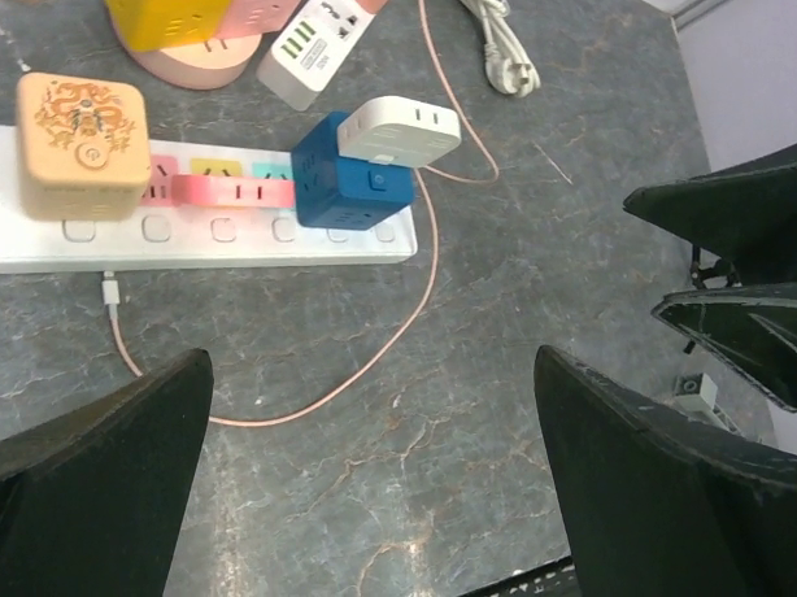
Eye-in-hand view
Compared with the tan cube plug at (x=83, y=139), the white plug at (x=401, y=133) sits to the right in the photo.
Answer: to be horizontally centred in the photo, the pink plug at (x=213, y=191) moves right.
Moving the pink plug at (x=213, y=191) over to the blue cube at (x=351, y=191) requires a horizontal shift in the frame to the right.
